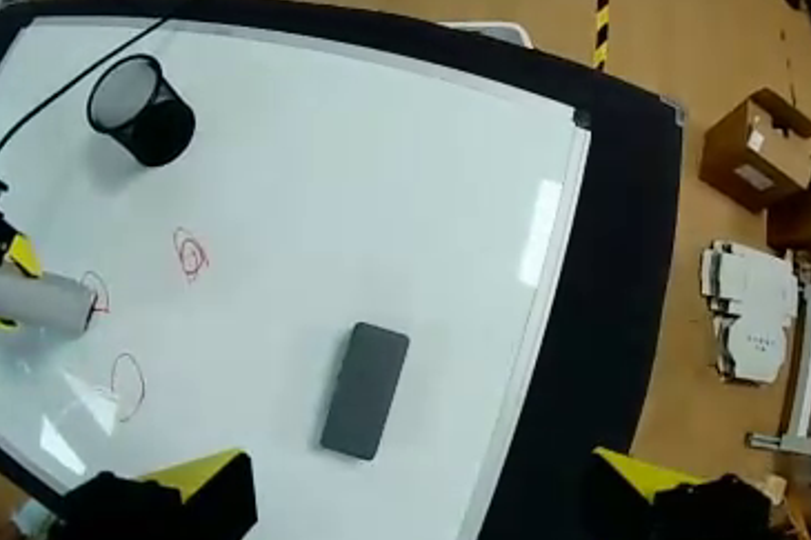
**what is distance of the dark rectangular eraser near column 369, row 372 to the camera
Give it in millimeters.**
379

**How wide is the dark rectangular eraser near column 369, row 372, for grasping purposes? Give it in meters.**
0.05

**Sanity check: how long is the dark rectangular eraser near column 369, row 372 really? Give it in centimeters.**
11

